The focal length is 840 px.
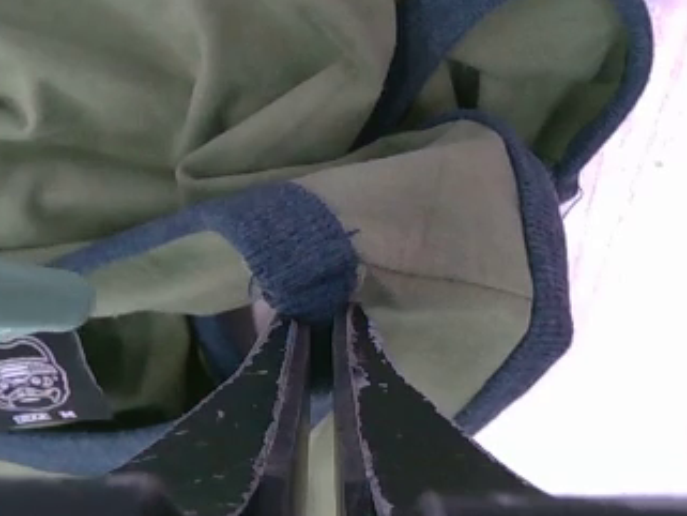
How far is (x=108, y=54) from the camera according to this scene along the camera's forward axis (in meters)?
0.19

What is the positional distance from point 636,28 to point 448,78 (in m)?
0.04

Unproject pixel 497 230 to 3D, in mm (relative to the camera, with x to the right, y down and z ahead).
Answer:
(30, -6, 163)

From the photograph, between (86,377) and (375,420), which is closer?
(375,420)

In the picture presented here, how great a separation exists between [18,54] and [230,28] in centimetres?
5.1

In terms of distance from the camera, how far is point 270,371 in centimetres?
10.9

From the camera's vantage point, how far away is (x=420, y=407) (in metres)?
0.10

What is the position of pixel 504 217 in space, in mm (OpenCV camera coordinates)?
(32, -8, 165)

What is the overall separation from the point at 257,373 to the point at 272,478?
32 mm

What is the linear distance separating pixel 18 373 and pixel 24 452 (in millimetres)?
36

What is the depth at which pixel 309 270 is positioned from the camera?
0.14m

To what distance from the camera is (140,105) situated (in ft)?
0.64

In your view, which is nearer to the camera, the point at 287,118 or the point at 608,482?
the point at 287,118

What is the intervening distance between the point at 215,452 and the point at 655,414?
0.614 ft

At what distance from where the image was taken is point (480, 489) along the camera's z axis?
76 mm

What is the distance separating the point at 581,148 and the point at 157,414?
13.3cm

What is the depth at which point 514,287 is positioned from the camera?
161 millimetres

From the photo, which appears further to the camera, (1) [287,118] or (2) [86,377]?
(2) [86,377]

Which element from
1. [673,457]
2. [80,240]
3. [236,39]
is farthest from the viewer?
[673,457]

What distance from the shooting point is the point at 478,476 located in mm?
79

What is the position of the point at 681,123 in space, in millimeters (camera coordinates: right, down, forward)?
(89, -35, 217)

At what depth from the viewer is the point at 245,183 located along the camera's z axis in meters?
0.19

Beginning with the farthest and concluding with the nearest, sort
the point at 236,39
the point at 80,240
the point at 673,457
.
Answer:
the point at 673,457, the point at 80,240, the point at 236,39
